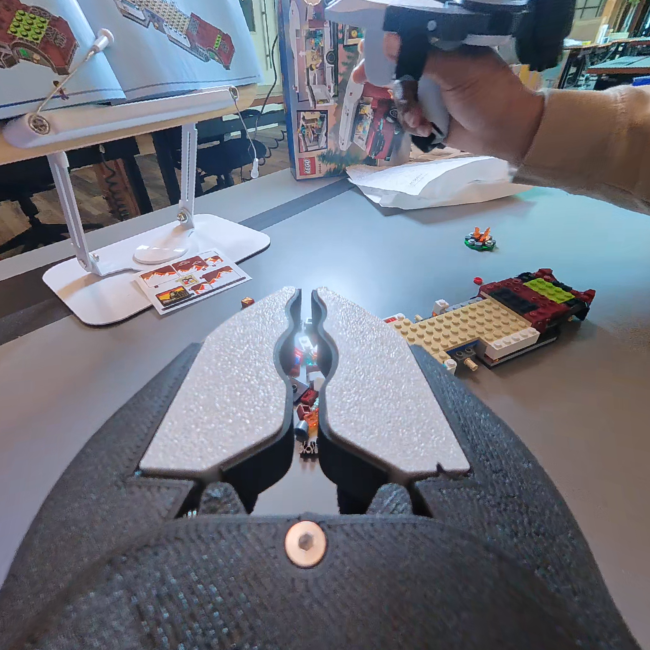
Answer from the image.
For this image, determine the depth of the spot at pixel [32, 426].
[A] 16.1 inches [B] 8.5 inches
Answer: B
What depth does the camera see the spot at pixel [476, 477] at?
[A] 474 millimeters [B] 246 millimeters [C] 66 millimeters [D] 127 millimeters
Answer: C
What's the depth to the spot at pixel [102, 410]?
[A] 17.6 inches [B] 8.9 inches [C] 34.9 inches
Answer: B
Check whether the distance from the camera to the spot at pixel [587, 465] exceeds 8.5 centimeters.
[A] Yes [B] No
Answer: A
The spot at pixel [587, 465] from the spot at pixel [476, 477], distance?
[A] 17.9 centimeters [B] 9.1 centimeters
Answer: A
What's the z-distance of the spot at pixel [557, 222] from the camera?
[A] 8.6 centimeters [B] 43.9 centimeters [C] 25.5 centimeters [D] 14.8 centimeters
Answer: B
